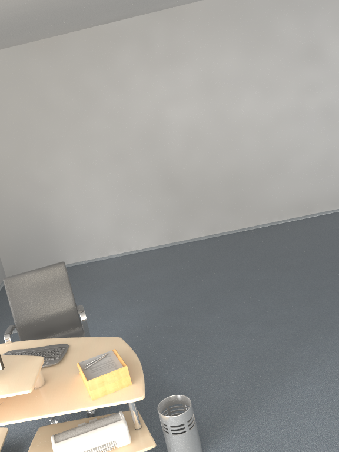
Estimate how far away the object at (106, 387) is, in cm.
288.7
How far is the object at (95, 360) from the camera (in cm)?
297.1
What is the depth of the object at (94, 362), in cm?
294.3
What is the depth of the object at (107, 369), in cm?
287.2
